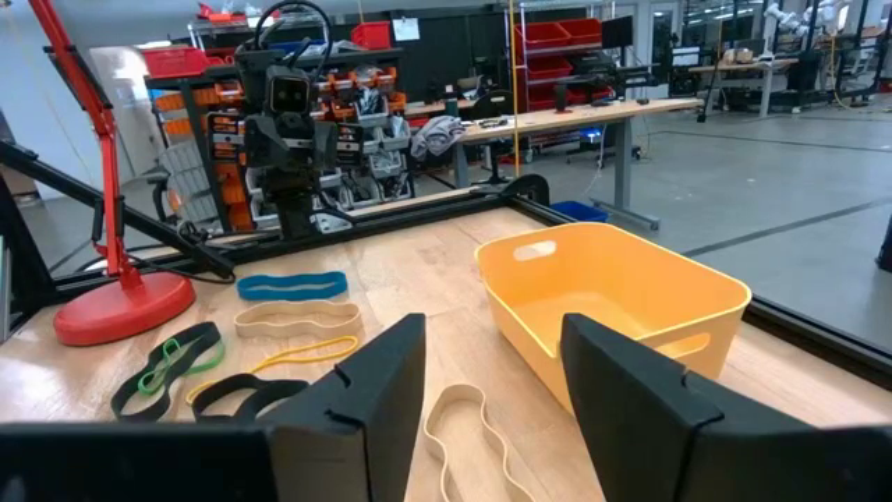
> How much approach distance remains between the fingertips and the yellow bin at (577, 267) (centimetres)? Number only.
33.4
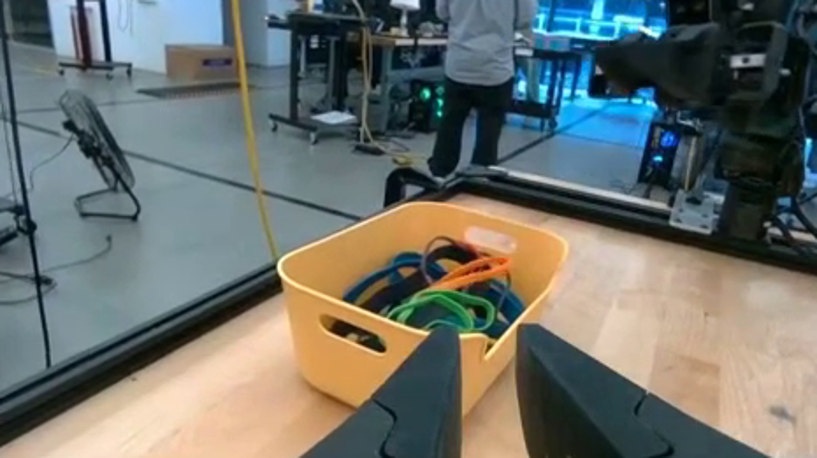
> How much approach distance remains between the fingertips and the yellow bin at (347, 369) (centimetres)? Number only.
18.8
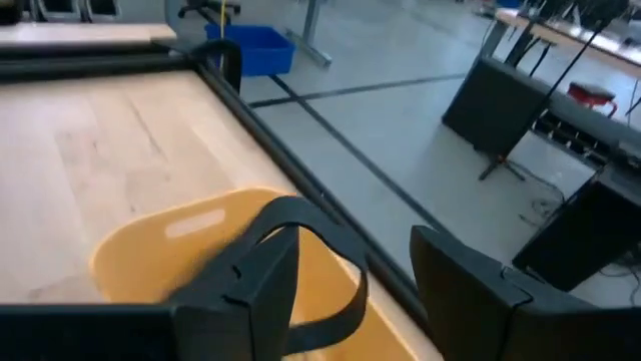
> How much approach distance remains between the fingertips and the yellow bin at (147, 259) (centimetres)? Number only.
10.2
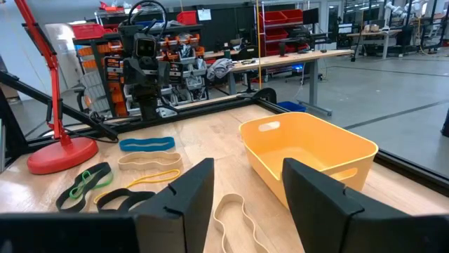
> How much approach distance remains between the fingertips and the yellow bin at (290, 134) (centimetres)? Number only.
33.4
